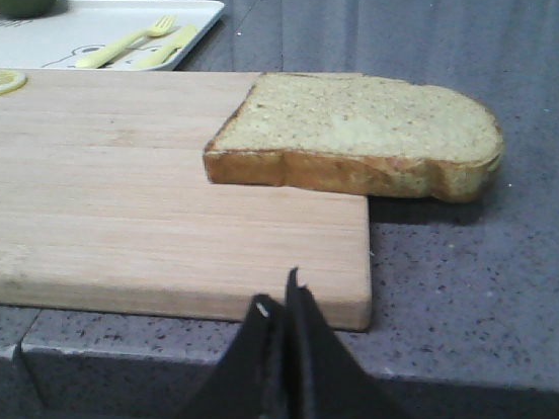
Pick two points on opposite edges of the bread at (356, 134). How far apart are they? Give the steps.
Actual size ≈ 13.9 cm
Edges: (225, 124), (502, 146)
Size in the image = sqrt((502 - 225)^2 + (146 - 124)^2) = 278 px
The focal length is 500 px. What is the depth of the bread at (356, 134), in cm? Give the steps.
Distance from the camera = focal length * actual size / size in the image = 500 * 13.9 / 278 = 25.0 cm
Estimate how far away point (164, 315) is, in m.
0.195
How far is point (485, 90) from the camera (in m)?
0.387
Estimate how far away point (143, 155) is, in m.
0.278
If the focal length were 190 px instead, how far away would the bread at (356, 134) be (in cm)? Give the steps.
Distance from the camera = focal length * actual size / size in the image = 190 * 13.9 / 278 = 9.5 cm
